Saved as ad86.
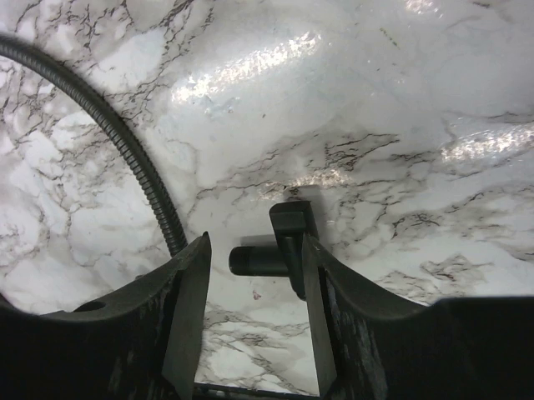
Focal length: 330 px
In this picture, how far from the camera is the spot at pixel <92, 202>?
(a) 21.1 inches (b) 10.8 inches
(b)

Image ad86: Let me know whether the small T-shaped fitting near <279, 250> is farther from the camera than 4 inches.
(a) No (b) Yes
(b)

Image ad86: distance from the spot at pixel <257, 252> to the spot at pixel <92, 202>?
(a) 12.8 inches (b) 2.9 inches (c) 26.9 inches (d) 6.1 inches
(d)

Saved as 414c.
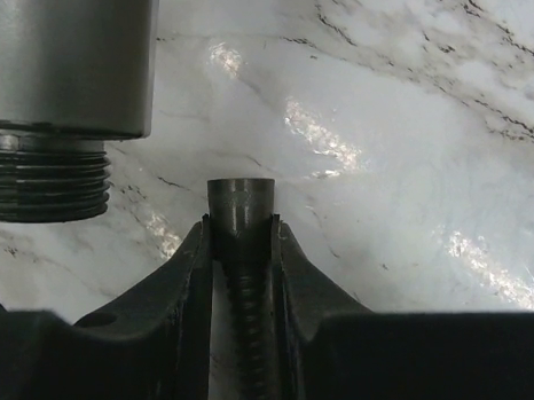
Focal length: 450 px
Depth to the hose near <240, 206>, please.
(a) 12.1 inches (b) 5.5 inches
(b)

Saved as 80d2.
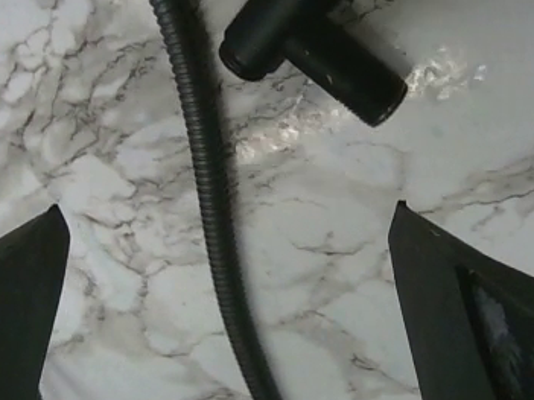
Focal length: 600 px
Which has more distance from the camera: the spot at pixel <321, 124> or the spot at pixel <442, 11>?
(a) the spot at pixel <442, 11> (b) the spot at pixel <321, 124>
(b)

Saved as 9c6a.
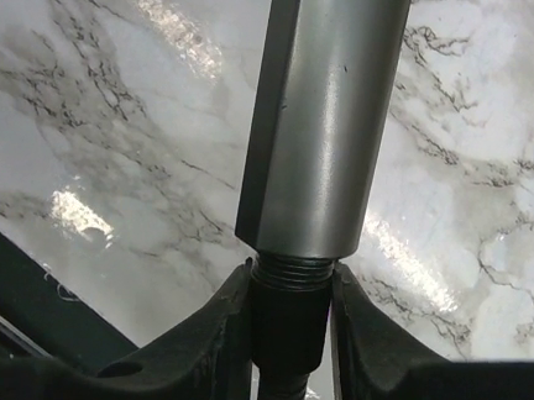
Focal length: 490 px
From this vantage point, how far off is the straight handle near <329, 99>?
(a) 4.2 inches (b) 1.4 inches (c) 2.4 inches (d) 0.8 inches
(a)

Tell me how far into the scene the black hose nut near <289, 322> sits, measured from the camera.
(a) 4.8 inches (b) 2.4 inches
(a)

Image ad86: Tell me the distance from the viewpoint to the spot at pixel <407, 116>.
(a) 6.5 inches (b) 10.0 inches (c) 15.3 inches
(a)

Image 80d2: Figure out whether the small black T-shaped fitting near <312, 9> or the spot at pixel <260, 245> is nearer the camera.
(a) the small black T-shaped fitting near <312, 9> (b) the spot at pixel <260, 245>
(a)

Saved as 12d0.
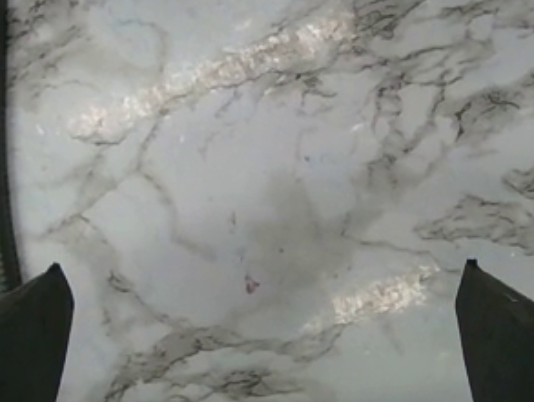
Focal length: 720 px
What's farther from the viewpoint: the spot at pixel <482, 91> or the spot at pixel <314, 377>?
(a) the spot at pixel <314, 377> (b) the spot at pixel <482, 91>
(a)

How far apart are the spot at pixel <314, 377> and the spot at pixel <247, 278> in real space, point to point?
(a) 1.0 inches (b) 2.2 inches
(b)

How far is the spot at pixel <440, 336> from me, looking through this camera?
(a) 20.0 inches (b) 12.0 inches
(b)

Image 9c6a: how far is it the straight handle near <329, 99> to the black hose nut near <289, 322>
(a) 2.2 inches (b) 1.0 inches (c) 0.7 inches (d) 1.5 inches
(a)

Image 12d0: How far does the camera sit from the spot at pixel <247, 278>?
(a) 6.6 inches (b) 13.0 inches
(b)

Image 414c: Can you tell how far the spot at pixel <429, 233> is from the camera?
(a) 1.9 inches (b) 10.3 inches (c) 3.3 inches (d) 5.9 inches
(d)

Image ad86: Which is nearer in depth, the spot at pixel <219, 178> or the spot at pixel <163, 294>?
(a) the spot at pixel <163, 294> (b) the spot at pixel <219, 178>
(a)

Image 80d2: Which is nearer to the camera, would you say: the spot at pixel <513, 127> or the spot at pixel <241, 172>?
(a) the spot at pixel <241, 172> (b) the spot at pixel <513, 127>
(b)

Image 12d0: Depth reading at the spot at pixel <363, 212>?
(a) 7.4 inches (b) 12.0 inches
(b)

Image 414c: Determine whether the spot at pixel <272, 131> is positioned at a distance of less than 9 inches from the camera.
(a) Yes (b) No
(a)

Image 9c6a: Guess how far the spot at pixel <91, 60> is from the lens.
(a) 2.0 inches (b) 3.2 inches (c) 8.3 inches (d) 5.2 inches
(c)

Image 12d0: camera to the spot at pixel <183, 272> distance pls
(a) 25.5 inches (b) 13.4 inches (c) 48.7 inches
(b)

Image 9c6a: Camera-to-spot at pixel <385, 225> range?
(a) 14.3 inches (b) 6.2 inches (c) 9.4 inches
(c)

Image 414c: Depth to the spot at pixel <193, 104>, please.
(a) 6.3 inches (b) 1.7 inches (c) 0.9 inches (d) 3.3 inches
(a)

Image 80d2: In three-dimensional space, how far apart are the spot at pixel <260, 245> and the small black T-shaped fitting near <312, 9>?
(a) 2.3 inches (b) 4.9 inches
(b)

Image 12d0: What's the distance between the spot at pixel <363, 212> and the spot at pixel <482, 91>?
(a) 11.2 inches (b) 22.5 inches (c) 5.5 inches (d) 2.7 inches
(d)

